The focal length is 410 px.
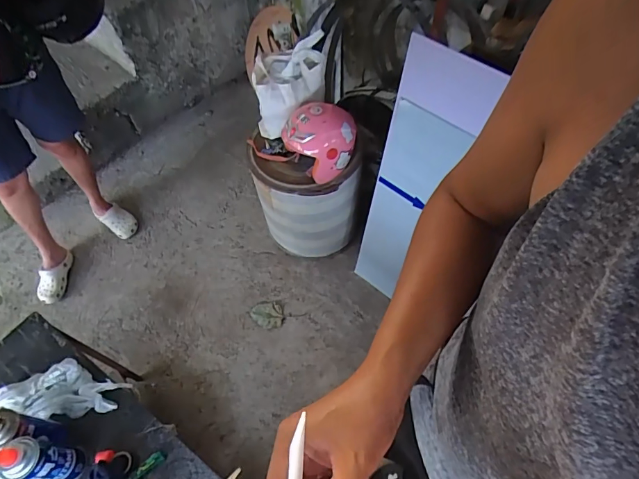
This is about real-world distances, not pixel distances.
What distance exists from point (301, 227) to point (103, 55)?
4.006 feet

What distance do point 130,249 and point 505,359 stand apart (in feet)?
5.548

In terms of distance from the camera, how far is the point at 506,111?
1.072 ft

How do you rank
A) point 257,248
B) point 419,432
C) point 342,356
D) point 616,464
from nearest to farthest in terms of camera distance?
point 616,464 < point 419,432 < point 342,356 < point 257,248

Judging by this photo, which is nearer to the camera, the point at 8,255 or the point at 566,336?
the point at 566,336

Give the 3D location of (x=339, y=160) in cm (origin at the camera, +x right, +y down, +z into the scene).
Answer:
(6.2, -23.8, 127.5)

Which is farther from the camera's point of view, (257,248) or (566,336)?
(257,248)

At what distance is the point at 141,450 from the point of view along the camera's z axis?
0.816 metres

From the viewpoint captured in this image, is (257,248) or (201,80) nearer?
(257,248)

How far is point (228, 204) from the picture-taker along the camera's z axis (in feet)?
6.042

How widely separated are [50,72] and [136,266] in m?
0.758

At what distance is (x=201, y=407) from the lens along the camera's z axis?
1.392 m

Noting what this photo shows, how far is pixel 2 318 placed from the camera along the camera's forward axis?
1593 mm

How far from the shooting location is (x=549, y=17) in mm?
268

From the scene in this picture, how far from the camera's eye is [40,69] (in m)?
1.175

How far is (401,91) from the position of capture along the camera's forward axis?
1.107 metres

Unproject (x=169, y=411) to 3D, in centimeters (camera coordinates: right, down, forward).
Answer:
(-50.6, 58.1, 136.6)

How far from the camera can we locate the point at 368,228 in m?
1.466

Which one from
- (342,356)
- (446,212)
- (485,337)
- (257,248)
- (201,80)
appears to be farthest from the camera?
(201,80)

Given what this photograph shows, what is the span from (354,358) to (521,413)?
1199mm

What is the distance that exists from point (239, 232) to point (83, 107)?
81.3 cm

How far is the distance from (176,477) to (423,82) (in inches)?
41.63

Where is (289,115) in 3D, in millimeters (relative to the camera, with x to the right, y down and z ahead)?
(-92, -389, 1329)
